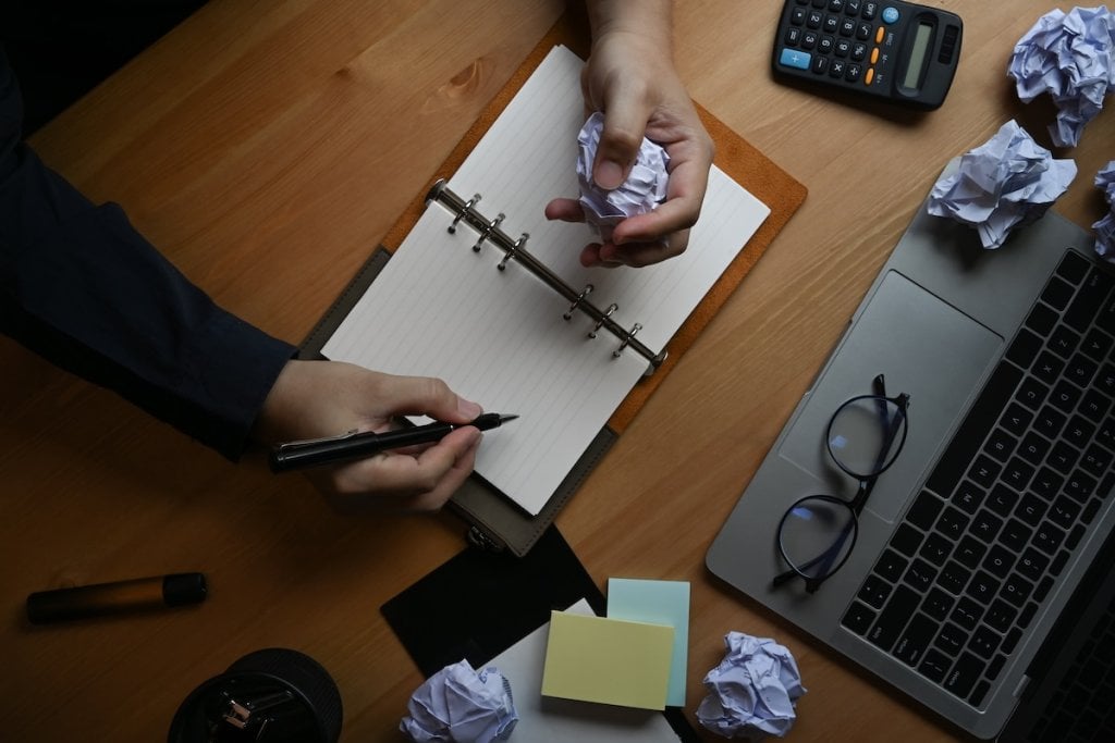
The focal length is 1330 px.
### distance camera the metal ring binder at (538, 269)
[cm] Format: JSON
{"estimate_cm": 79.2}

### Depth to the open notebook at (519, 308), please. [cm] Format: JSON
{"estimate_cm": 79.5}

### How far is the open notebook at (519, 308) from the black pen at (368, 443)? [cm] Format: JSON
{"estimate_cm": 13.1}

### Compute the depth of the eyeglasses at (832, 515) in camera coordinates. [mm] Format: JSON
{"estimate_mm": 798}

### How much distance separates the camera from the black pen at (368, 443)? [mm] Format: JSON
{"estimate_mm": 726}

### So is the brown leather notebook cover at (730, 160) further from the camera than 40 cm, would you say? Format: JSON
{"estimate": true}

